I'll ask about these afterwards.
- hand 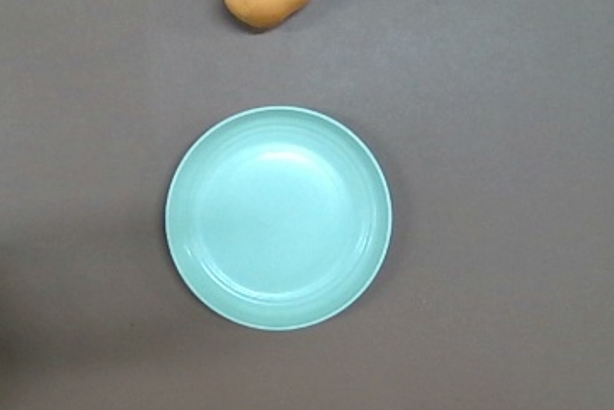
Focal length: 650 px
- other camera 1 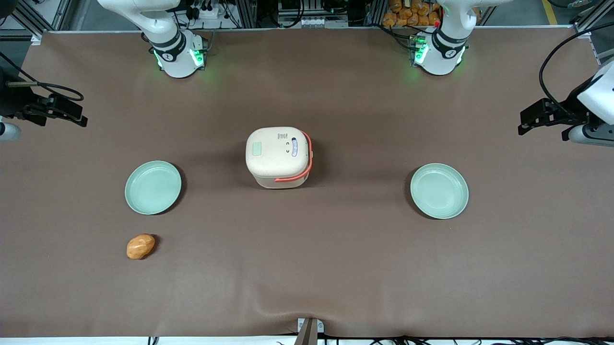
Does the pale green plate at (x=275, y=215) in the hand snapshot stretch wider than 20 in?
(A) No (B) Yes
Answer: (A) No
